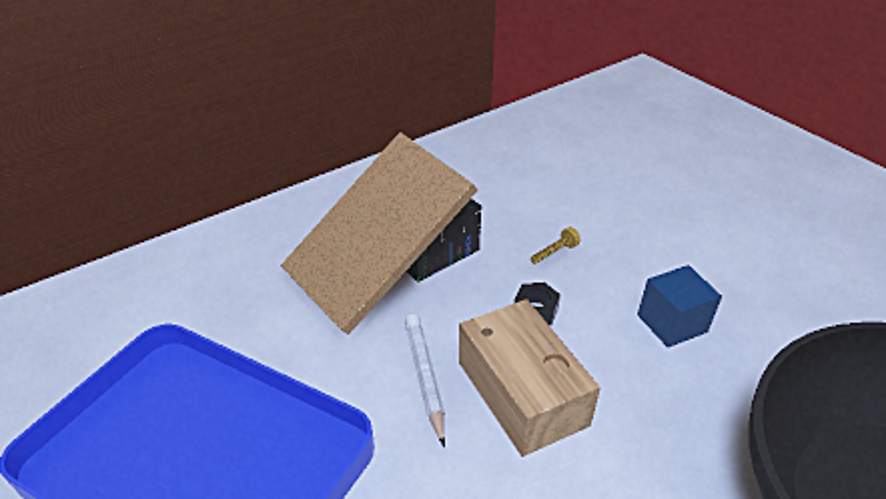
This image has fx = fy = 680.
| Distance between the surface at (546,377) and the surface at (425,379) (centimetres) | 7 centimeters |
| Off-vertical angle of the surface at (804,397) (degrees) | 43° |
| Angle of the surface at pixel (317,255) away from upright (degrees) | 58° |
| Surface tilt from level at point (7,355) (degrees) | 0° |
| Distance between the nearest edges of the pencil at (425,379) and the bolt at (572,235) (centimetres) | 9 centimeters |
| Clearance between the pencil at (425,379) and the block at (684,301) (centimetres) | 14 centimeters |
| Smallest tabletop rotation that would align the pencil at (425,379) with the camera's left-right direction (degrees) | 78° |
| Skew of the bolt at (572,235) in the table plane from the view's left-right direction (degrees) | 40° |
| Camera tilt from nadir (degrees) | 50° |
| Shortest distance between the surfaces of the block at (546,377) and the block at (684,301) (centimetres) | 7 centimeters |
